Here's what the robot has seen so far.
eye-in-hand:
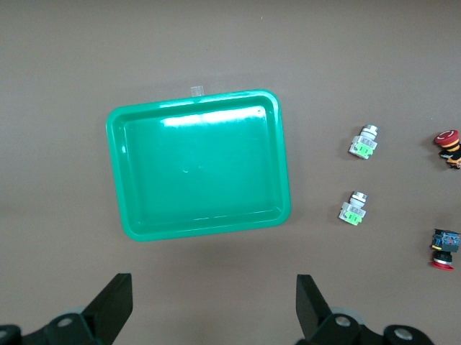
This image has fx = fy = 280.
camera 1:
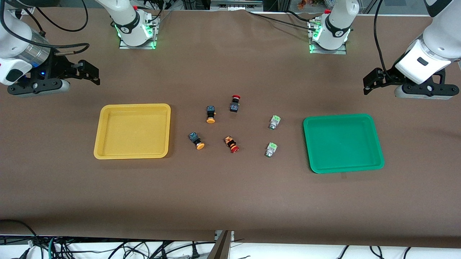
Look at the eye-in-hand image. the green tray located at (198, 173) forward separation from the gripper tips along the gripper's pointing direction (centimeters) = 40.2
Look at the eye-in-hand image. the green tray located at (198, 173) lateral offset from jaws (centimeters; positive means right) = -5.9
